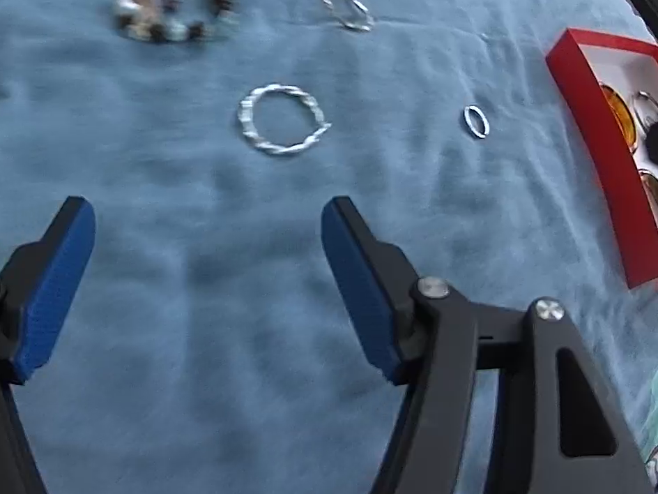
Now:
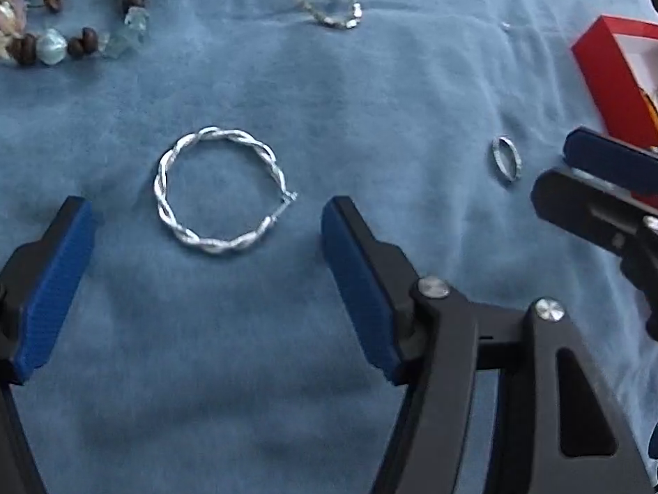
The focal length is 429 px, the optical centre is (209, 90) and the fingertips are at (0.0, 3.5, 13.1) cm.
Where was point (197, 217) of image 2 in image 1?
[267, 133]
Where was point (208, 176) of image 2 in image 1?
[273, 111]
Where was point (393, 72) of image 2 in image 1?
[393, 59]
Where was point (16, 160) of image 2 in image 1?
[152, 96]
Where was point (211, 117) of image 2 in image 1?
[276, 77]
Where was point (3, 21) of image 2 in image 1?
[138, 13]
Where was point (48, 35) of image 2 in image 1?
[172, 23]
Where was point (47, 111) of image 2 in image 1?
[170, 68]
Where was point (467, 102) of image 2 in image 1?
[446, 82]
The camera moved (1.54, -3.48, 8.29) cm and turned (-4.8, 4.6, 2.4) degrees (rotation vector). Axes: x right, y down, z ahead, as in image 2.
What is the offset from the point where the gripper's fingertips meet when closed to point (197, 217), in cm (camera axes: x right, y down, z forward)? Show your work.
In image 1: (267, 133)
Lens distortion: small
Corrected for the turn = (267, 133) rotated by (4.8, -4.6, -2.4) degrees = (233, 95)
Shift in y = 95 − 217 = -122 px
Pixels from centre = 95 − 90 = 5 px
Depth = (focal length × move down − pixels from centre × move ahead) / shift = (429 × (-3.48) − 5 × 8.29) / (-122) = (-1492.92 − 41.45) / (-122) = -1534.37 / (-122) = 12.6 cm
Right of the camera = (x − centre x) × depth / focal length = (197 − 209) × 12.6 / 429 = -0.4 cm
Down from the camera = (y − centre y) × depth / focal length = (217 − 90) × 12.6 / 429 = 3.7 cm
Offset = (right, down, depth) − fingertips = (-0.4, 3.7, 12.6) − (0.0, 3.5, 13.1) = (-0.4, 0.2, -0.5) cm
Would closing now pinch that exact spot? yes
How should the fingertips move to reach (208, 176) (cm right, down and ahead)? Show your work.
In image 1: (273, 111)
Lens distortion: small
Corrected for the turn = (273, 111) rotated by (4.8, -4.6, -2.4) degrees = (238, 73)
Shift in y = 73 − 176 = -103 px
Pixels from centre = 73 − 90 = -17 px
Depth = (focal length × move down − pixels from centre × move ahead) / shift = (429 × (-3.48) − (-17) × 8.29) / (-103) = (-1492.92 − (-140.93)) / (-103) = -1351.99 / (-103) = 13.1 cm
Right of the camera = (x − centre x) × depth / focal length = (208 − 209) × 13.1 / 429 = 0.0 cm
Down from the camera = (y − centre y) × depth / focal length = (176 − 90) × 13.1 / 429 = 2.6 cm
Offset = (right, down, depth) − fingertips = (0.0, 2.6, 13.1) − (0.0, 3.5, 13.1) = (0.0, -0.9, 0.0) cm
Would closing now pinch that exact spot? yes
